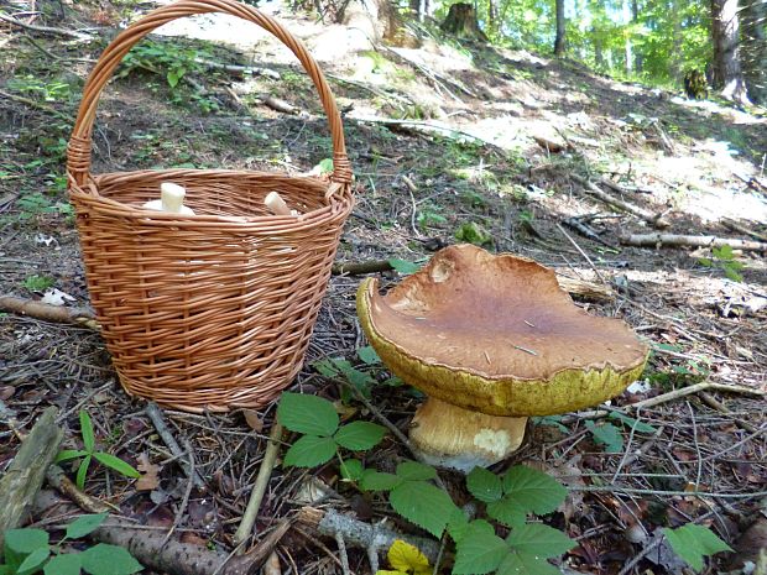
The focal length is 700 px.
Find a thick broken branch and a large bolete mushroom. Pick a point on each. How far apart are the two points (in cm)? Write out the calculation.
Thick broken branch: at (361, 532), depth ≈ 59.5 cm
Large bolete mushroom: at (492, 351), depth ≈ 59.4 cm
Offset in the image plane ≈ 19.0 cm
Depth offset = 59.5 − 59.4 = 0.1 cm
Straight-line distance = √(offset in the image plane² + depth offset²) = √(19.0² + 0.1²) = 19.0 cm
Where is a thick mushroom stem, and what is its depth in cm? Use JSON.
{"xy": [464, 435], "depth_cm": 65.2}
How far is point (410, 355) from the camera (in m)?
0.579
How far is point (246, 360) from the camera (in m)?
0.692
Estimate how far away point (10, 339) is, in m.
0.781
